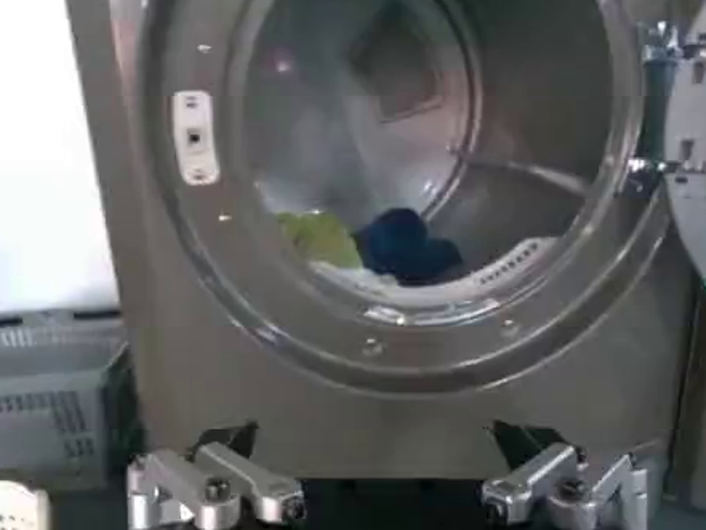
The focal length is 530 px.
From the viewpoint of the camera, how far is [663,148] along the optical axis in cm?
8.0

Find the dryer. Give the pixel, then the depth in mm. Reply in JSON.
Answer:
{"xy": [394, 391], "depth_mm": 77}

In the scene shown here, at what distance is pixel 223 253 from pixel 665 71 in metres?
0.070

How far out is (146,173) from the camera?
61mm

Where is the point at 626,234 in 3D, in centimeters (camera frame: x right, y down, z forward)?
(4.5, -0.5, 8.8)

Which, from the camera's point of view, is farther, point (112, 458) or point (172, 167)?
point (112, 458)

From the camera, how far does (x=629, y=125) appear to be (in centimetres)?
8.3

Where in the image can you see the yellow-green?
(317, 237)

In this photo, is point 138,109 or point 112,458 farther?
point 112,458

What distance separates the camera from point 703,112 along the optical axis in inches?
2.98

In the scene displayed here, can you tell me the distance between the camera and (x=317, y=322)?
0.073m

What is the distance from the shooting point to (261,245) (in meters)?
0.069

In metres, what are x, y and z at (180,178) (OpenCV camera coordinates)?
(-0.021, -0.010, 0.063)

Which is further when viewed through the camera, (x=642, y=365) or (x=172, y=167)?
(x=642, y=365)

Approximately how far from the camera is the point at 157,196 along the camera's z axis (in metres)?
0.062

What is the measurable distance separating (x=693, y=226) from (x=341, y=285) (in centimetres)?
5.4

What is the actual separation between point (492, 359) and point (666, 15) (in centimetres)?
5.8

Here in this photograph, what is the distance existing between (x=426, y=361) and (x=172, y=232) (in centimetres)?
4.1

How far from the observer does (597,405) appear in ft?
0.321
